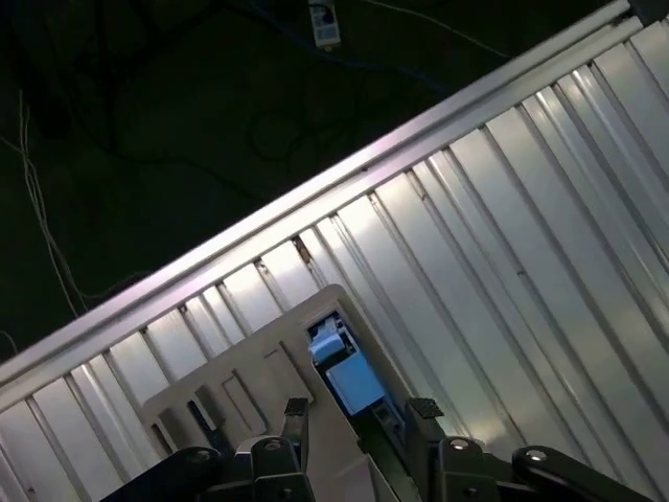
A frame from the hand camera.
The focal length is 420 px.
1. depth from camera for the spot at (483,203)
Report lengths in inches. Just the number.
15.0
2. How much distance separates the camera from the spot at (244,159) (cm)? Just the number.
122.1
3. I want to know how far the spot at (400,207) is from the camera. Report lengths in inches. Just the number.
14.9
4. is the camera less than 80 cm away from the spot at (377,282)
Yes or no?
Yes
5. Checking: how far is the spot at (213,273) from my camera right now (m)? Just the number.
0.375
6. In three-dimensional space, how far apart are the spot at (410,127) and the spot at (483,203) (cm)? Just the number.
9.7
